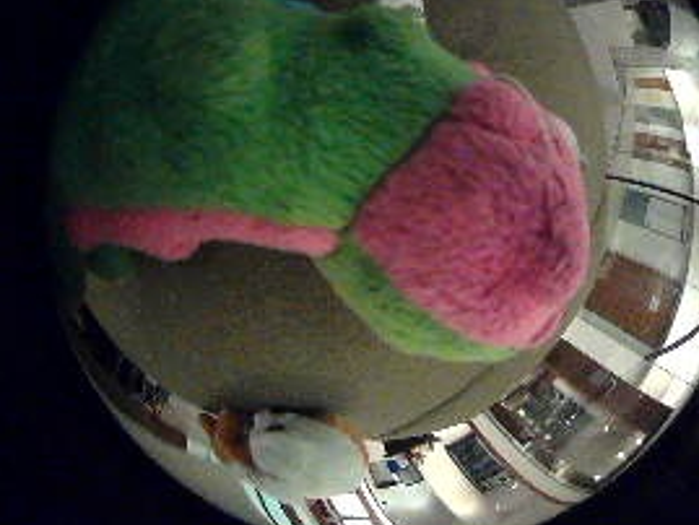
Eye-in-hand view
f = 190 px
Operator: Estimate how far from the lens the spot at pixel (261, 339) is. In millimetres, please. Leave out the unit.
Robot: 107
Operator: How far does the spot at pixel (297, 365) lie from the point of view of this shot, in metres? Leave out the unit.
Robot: 0.124
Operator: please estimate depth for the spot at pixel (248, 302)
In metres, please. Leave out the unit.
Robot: 0.092
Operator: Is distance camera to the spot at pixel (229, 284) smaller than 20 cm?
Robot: yes
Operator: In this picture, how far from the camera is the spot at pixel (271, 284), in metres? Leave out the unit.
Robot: 0.089
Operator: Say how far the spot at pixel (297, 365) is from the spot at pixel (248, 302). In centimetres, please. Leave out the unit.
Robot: 5.7
